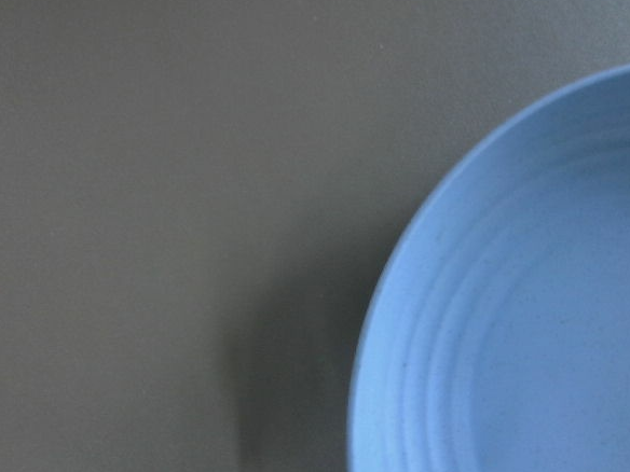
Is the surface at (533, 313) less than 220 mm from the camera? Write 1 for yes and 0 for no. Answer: 1
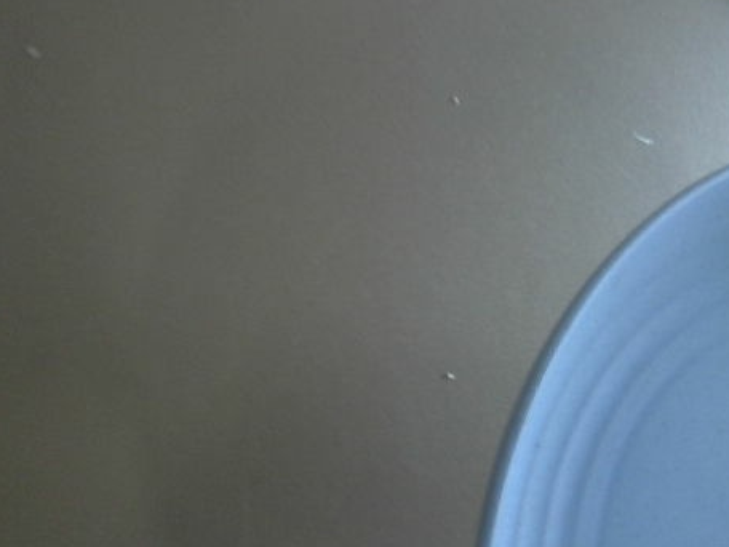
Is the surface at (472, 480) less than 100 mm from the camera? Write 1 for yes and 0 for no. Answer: 0
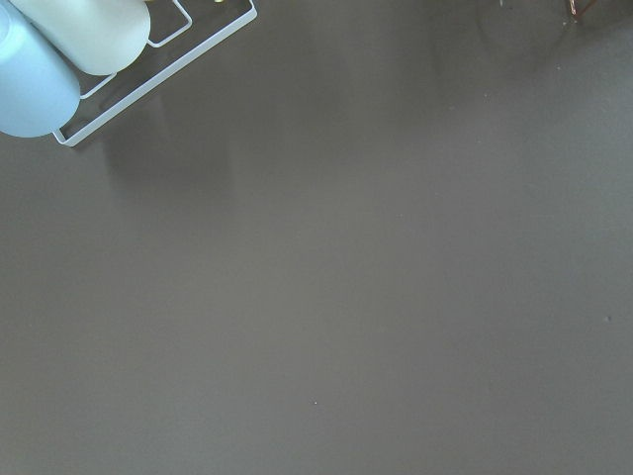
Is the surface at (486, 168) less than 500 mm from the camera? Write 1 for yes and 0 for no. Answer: 1
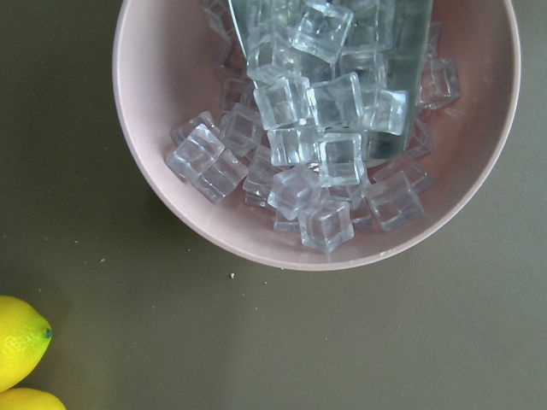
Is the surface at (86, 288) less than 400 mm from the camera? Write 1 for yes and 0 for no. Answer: 1
